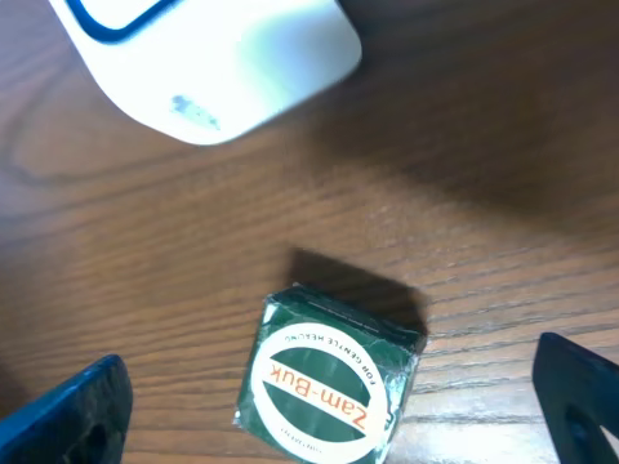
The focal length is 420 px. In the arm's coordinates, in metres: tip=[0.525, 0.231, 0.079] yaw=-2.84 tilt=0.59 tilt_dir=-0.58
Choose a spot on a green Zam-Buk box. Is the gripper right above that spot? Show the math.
Green Zam-Buk box: at (333, 360)
Spot straight below the gripper: (392, 325)
Gap right in the picture ≈ -0.020 m
Gap up in the picture ≈ -0.013 m
Picture right, in the arm's axes = (cos(yaw), sin(yaw)) = (cos(-2.84), sin(-2.84)) = (-0.955, -0.297)
Picture up, in the arm's axes = (-sin(yaw), cos(yaw)) = (0.297, -0.955)
Move = gap right · picture right + gap up · picture up = -0.020 · (-0.955, -0.297) + (-0.013) · (0.297, -0.955) = (0.015, 0.018) m
Goal = tip + move = (0.525, 0.231) + (0.015, 0.018) = (0.540, 0.249) m
Distance to move = √(0.015² + 0.018²) = 0.023 m
Lined up (within 0.02 m)? 0.023 ≥ 0.02, so no
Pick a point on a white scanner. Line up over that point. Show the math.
White scanner: at (204, 65)
Spot straight below the gripper: (392, 325)
Gap right in the picture ≈ -0.054 m
Gap up in the picture ≈ 0.091 m
Picture right, in the arm's axes = (cos(yaw), sin(yaw)) = (cos(-2.84), sin(-2.84)) = (-0.955, -0.297)
Picture up, in the arm's axes = (-sin(yaw), cos(yaw)) = (0.297, -0.955)
Move = gap right · picture right + gap up · picture up = -0.054 · (-0.955, -0.297) + 0.091 · (0.297, -0.955) = (0.079, -0.071) m
Goal = tip + move = (0.525, 0.231) + (0.079, -0.071) = (0.604, 0.160) m
Distance to move = √(0.079² + (-0.071)²) = 0.106 m
Lined up before moving (within 0.02 m)? 0.106 ≥ 0.02, so no
